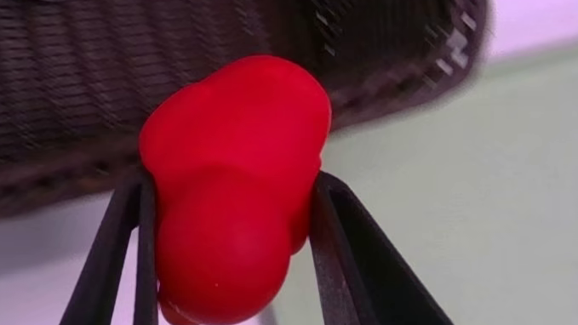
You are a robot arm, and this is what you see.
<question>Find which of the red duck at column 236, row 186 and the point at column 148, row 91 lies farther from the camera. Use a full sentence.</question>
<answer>From the camera's viewpoint, the farther of the red duck at column 236, row 186 and the point at column 148, row 91 is the point at column 148, row 91.</answer>
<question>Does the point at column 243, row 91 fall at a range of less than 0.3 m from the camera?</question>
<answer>Yep.</answer>
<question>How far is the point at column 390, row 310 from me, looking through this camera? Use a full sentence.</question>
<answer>The point at column 390, row 310 sits 8.7 cm from the camera.</answer>
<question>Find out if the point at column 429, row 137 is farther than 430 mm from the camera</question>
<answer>Nope.</answer>
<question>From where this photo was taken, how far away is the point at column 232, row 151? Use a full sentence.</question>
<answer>The camera is separated from the point at column 232, row 151 by 11.1 cm.</answer>
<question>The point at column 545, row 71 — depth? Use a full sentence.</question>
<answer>The z-distance from the camera to the point at column 545, row 71 is 32.2 cm.</answer>
